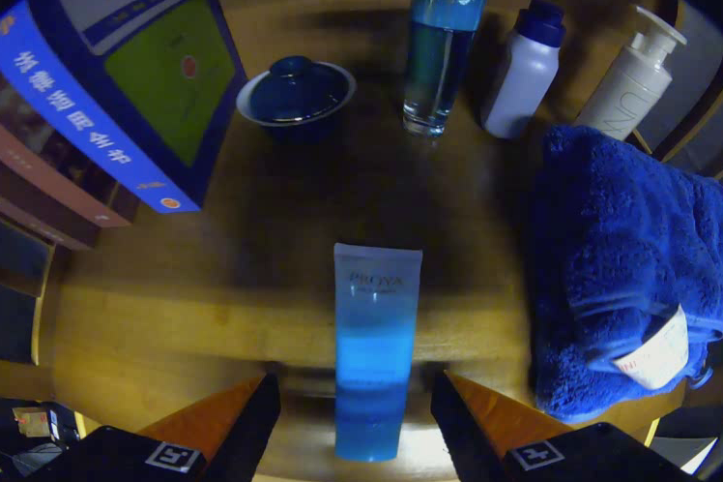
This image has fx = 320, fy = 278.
distance from camera to the lidded bowl in inches?
6.3 inches.
How far does the cosmetic tube lie from the point of view of this shot in inches?
5.6 inches.
Give your best guess for how wide the cosmetic tube is. Answer in inches.
1.4 inches.
Is the countertop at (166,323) or the small bottle the nearer one?
The small bottle.
Could you estimate how far the towel is from the camera in inches?
3.7 inches.
